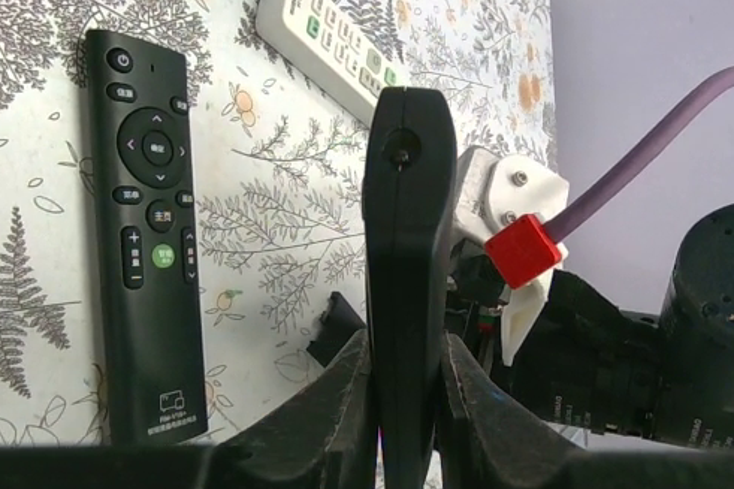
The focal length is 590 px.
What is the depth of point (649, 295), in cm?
73.2
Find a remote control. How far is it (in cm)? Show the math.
Position in the image: (135, 75)
Edges: (97, 238), (195, 233)
Size in pixels = sqrt((195 - 97)^2 + (238 - 233)^2) = 98 px
Physical size: about 3.5 cm
Distance = focal length * physical size / size in pixels = 590 * 3.5 / 98 = 21.1 cm
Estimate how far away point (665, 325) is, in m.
0.218
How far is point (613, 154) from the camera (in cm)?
73.8
